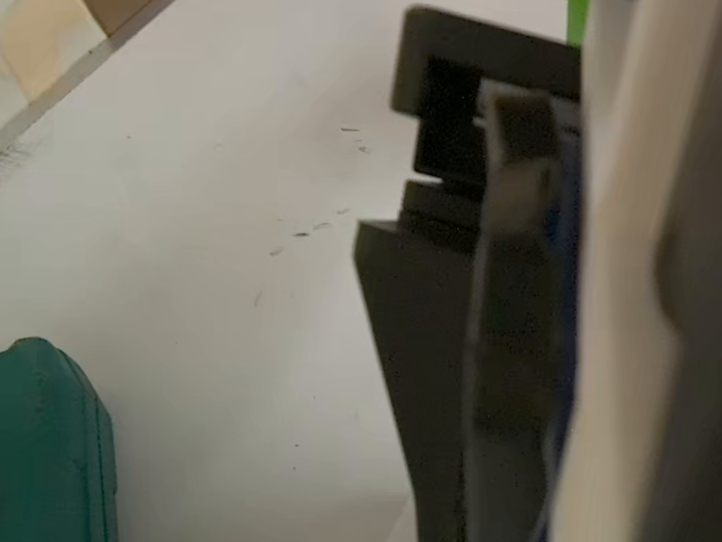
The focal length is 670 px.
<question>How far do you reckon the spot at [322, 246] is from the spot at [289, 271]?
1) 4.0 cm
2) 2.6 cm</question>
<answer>2</answer>
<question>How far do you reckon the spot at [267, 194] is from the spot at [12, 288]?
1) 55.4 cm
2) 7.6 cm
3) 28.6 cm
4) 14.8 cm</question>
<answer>4</answer>
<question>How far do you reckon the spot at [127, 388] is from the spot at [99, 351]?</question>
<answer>3.1 cm.</answer>
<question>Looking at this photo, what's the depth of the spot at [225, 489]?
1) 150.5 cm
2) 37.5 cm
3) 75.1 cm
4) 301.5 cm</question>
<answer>2</answer>
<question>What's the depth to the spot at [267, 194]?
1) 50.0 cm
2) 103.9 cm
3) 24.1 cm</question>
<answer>1</answer>
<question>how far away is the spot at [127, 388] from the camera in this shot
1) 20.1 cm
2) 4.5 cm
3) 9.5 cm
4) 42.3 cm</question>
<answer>4</answer>
